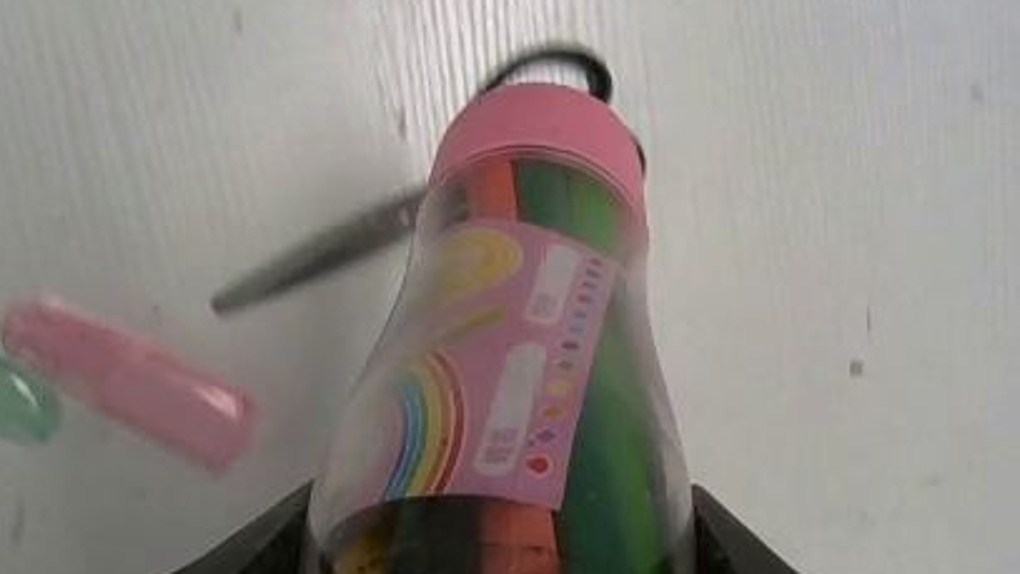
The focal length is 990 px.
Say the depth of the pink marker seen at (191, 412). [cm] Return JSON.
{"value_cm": 33.7}
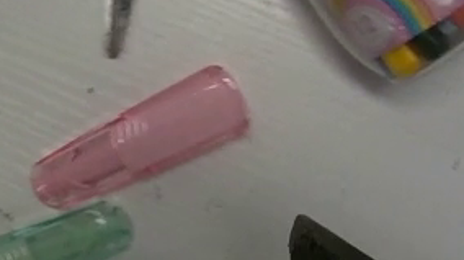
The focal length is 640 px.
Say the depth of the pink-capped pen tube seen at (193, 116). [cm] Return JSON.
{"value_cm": 23.2}
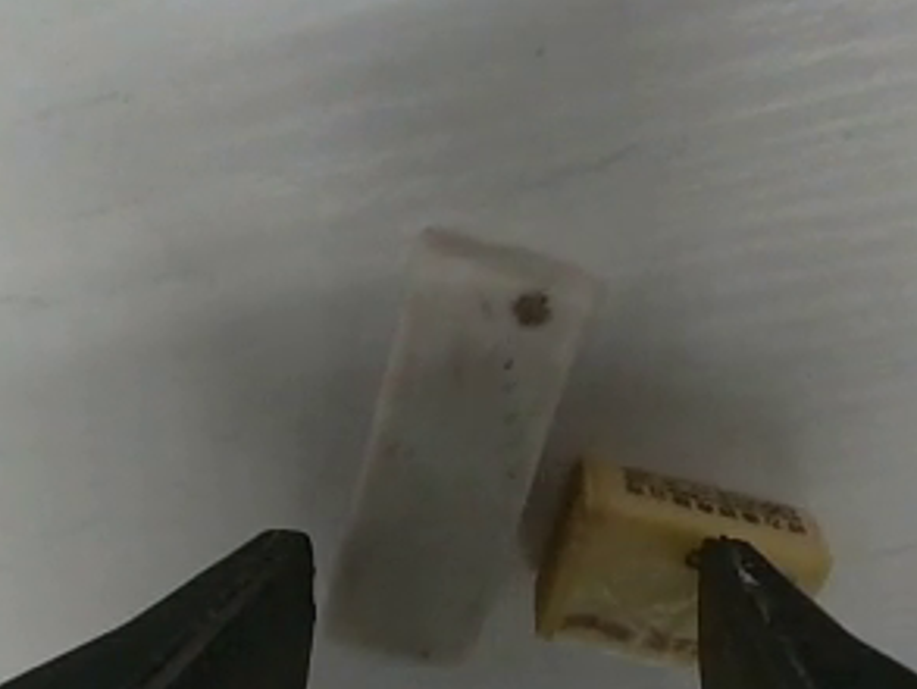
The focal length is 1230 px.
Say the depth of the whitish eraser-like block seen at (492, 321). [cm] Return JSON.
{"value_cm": 14.4}
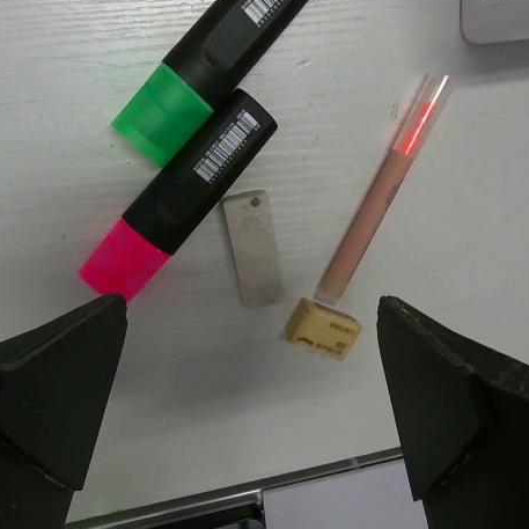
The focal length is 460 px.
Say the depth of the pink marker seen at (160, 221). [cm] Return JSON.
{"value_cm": 18.8}
